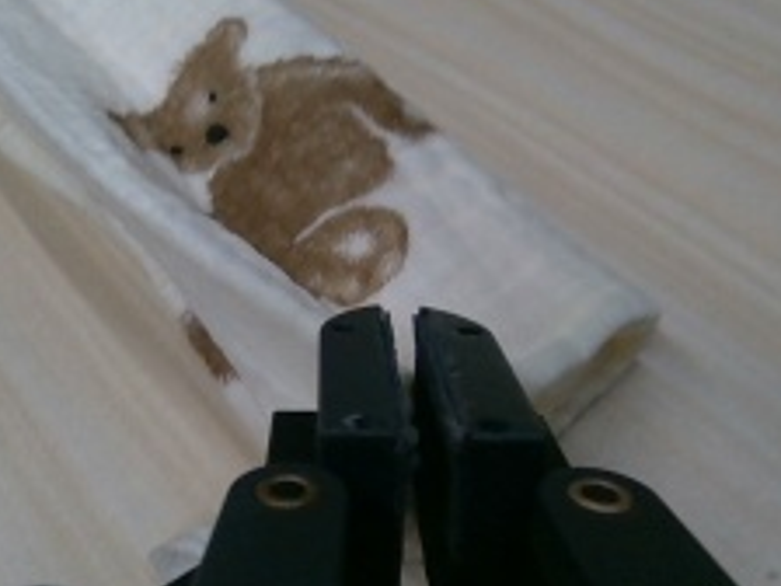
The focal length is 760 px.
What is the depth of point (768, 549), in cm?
11.7
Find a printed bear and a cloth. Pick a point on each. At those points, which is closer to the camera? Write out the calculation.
Printed bear: pixel (277, 127), depth: about 15.0 cm
Cloth: pixel (148, 78), depth: about 17.0 cm
Compare the depths: 15.0 < 17.0
Closer: printed bear
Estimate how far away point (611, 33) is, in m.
0.176
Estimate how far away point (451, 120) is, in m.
0.168
